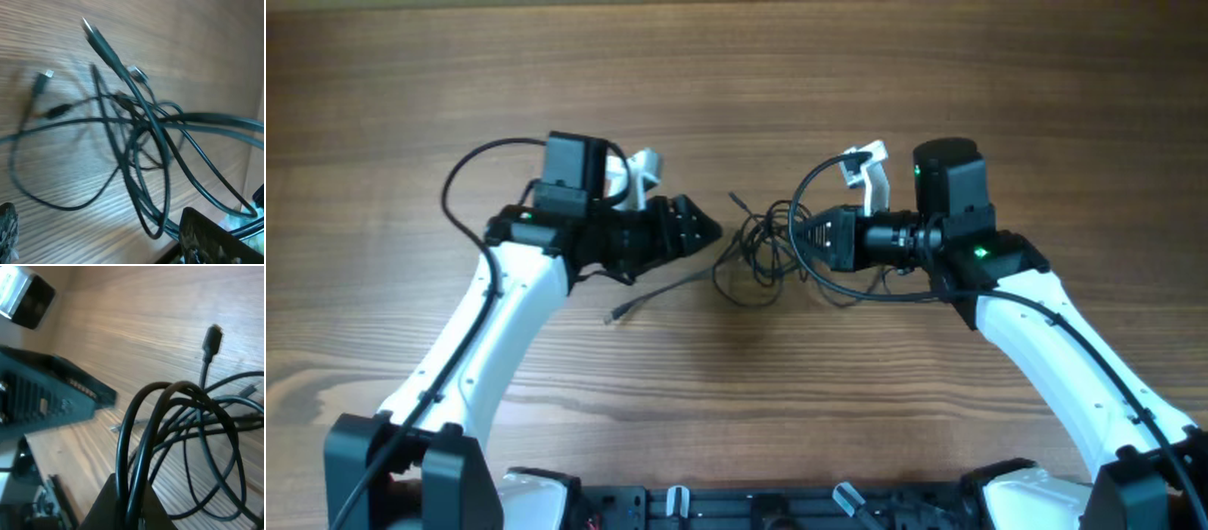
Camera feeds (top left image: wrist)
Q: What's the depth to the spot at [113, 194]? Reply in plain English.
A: The spot at [113, 194] is at a depth of 32.3 cm.
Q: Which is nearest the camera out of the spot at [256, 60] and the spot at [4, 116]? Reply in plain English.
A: Measured from the camera, the closer of the spot at [256, 60] and the spot at [4, 116] is the spot at [4, 116].
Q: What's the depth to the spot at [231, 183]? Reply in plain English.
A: From the lens, the spot at [231, 183] is about 75.6 cm away.
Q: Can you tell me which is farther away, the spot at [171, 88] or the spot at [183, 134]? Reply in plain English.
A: Between the spot at [171, 88] and the spot at [183, 134], the object deeper in the scene is the spot at [183, 134].
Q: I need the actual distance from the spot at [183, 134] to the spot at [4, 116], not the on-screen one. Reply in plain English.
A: A straight line from the spot at [183, 134] to the spot at [4, 116] would be 33.1 cm long.
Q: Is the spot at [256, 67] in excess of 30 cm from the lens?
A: Yes
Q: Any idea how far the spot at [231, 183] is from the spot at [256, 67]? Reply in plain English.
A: A straight line from the spot at [231, 183] to the spot at [256, 67] would be 34.7 cm long.
